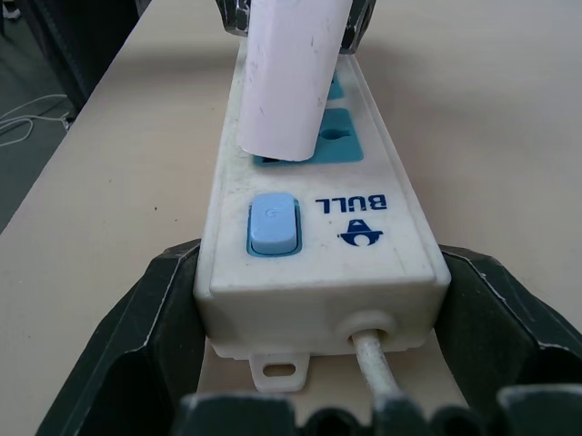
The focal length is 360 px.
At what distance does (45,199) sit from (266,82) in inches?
4.73

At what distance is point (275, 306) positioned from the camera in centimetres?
7.9

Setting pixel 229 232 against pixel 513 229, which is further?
pixel 513 229

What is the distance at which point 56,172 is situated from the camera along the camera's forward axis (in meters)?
0.17

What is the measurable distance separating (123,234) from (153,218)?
0.01 metres

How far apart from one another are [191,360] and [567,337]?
0.07 m

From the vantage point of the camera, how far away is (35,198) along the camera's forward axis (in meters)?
0.15

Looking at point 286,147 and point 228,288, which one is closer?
point 228,288

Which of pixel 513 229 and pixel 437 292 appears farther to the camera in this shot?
pixel 513 229

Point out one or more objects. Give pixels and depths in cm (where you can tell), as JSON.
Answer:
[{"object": "small pale-blue switch", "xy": [272, 223], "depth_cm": 8.4}, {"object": "blue sockets", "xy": [340, 135], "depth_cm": 11.7}, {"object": "long white plastic power strip", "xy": [319, 246], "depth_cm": 8.3}, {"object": "thin white cable", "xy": [378, 359]}]

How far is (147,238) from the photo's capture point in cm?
13.6

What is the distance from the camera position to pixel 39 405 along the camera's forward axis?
0.307 ft

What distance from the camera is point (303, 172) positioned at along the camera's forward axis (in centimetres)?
10.2

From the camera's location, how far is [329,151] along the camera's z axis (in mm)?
108

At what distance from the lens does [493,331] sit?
67mm

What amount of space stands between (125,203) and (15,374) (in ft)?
0.24

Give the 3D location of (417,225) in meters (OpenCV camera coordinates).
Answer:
(0.032, 0.002, 0.086)

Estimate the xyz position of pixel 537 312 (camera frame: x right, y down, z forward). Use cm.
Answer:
(4.5, 1.7, 6.3)
